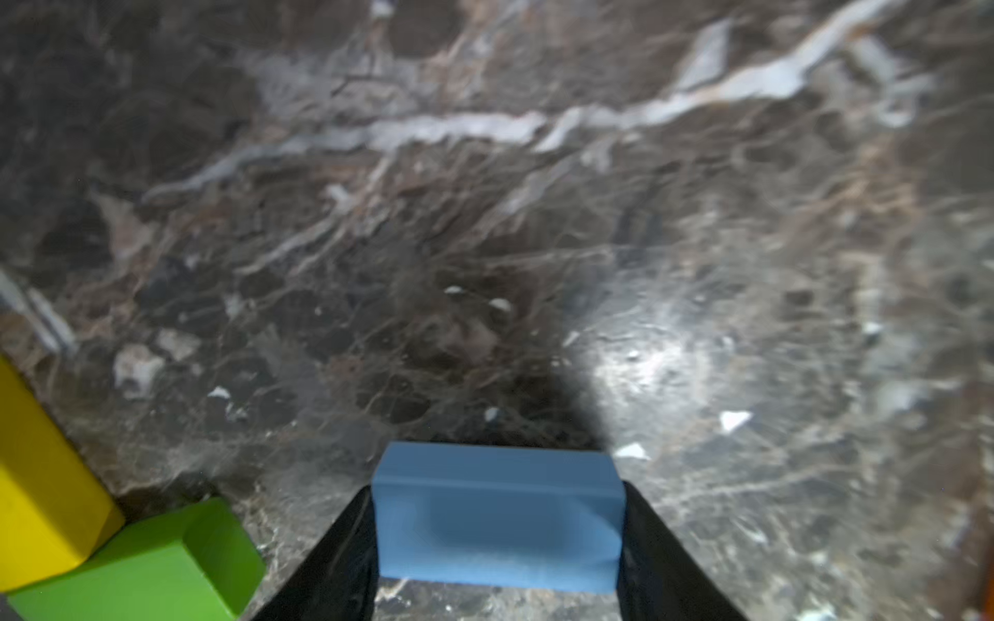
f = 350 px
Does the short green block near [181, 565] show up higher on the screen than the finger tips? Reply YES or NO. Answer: NO
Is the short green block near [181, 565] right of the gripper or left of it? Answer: left
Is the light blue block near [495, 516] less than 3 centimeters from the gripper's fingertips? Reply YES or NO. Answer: YES
